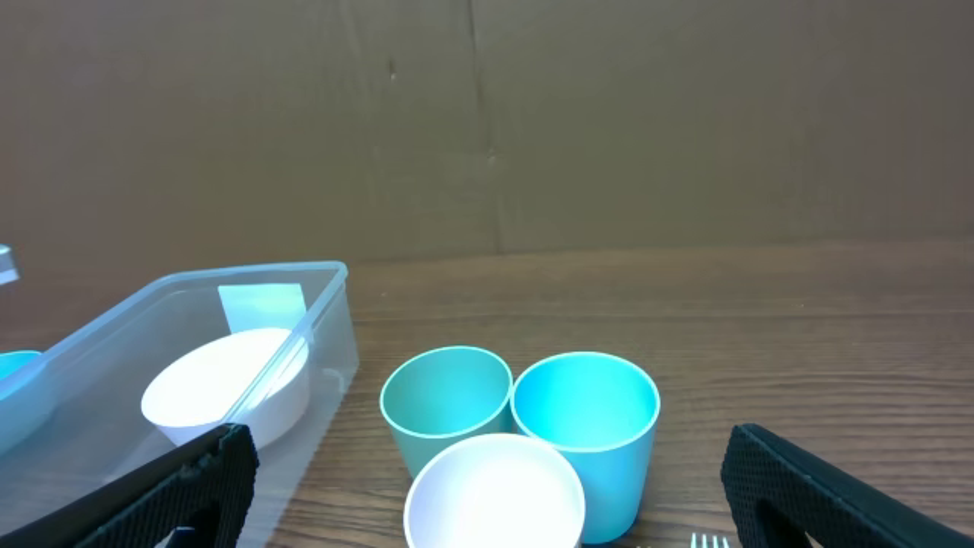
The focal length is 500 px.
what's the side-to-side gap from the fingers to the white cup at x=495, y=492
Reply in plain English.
Laterally, the white cup at x=495, y=492 lies away from the gripper tips by 0.5 cm right.
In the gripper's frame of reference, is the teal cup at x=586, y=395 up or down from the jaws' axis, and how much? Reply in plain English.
The gripper's vertical error to the teal cup at x=586, y=395, expressed in its own frame, is 11.8 cm down.
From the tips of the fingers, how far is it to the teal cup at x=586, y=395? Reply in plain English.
From the fingertips, the distance to the teal cup at x=586, y=395 comes to 21.3 cm.
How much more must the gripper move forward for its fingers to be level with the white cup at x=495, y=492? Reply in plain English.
The forward distance from the fingertips along the gripper's axis to the white cup at x=495, y=492 is 9.0 cm.
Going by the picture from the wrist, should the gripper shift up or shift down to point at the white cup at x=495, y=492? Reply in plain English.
To point straight at the white cup at x=495, y=492, the robot's hand shifts in its camera picture down.
